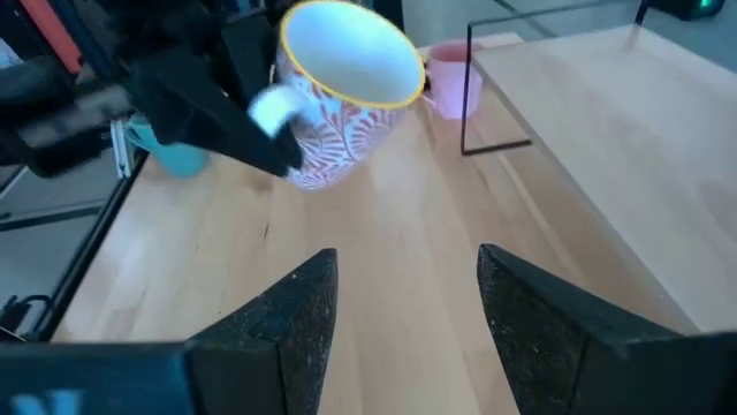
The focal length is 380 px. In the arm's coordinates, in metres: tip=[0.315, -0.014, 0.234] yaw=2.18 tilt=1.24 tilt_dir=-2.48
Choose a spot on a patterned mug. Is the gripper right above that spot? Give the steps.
Patterned mug: pixel (331, 105)
Going straight down, the gripper lands: below the image
Error right in the image ≈ -0.026 m
Error up in the image ≈ 0.090 m
Image right, in the arm's axes = (cos(yaw), sin(yaw)) = (cos(2.18), sin(2.18)) = (-0.572, 0.820)
Image up, in the arm's axes = (-sin(yaw), cos(yaw)) = (-0.820, -0.572)
Move = error right * image right + error up * image up = -0.026 * (-0.572, 0.820) + 0.090 * (-0.820, -0.572) = (-0.059, -0.073) m
Goal = tip + move = (0.315, -0.014) + (-0.059, -0.073) = (0.256, -0.087) m
Length of the move = sqrt((-0.059)^2 + (-0.073)^2) = 0.094 m
Lined up (within 0.02 m)? 0.094 >= 0.02, so no
